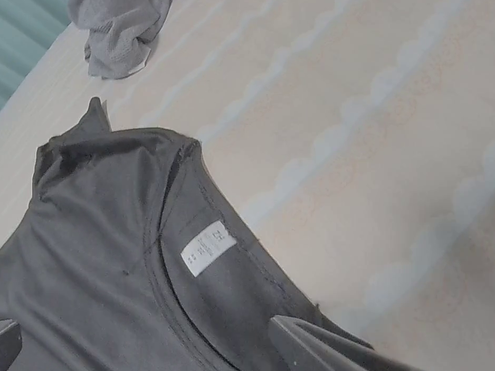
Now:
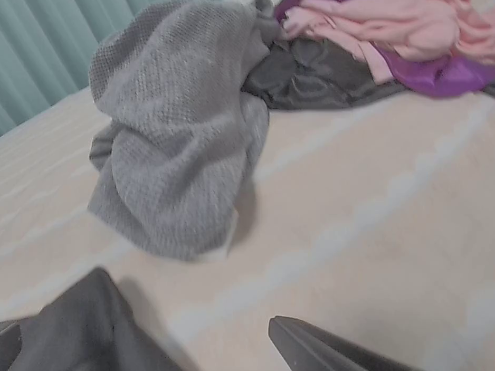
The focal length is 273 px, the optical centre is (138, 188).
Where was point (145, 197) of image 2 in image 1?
[103, 51]
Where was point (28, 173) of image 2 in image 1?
[52, 89]
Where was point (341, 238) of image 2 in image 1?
[184, 39]
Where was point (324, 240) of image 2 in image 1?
[178, 43]
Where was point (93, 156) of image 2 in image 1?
[86, 57]
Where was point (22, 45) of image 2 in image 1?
[3, 7]
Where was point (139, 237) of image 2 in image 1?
[110, 72]
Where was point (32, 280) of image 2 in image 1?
[73, 119]
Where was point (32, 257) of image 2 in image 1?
[70, 113]
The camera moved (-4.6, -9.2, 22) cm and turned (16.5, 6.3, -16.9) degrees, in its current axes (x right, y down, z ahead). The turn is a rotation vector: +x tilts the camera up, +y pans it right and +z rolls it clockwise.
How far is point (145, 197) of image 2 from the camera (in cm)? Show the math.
Same point in image 1: (103, 51)
Lens distortion: too large to triangulate
Depth by eye: about 13.5 cm
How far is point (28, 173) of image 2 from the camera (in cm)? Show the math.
Same point in image 1: (52, 89)
Lens distortion: too large to triangulate
Depth by eye: about 42.3 cm
